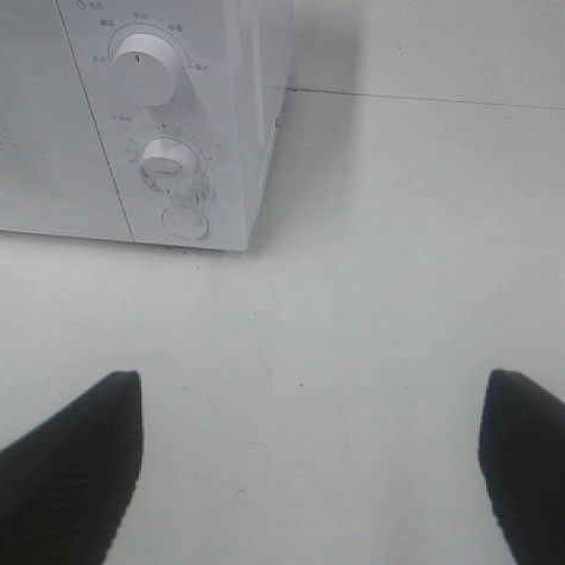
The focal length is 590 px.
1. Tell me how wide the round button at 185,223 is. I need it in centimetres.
Just about 3.4 cm.
